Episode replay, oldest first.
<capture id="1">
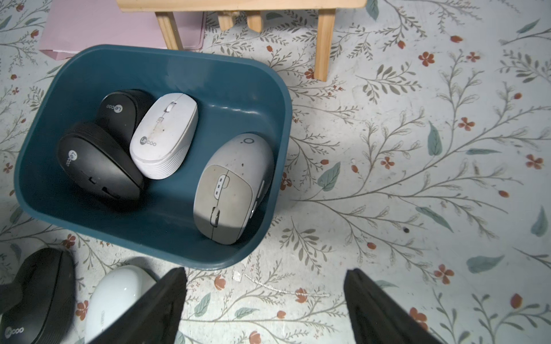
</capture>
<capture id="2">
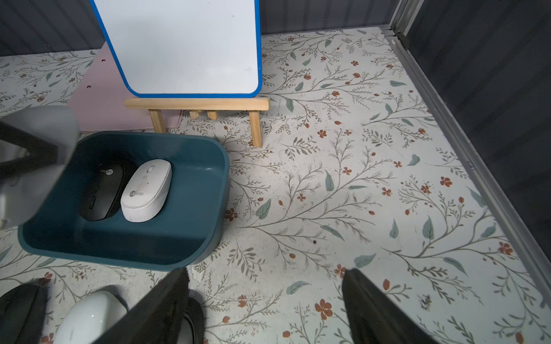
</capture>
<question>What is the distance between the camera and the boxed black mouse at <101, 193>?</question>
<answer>284 mm</answer>
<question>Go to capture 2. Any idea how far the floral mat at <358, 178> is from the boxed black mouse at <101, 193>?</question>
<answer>391 mm</answer>
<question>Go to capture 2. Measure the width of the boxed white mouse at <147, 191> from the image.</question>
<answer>60 mm</answer>
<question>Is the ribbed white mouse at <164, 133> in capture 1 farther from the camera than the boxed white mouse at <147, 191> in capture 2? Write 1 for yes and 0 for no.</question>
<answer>0</answer>
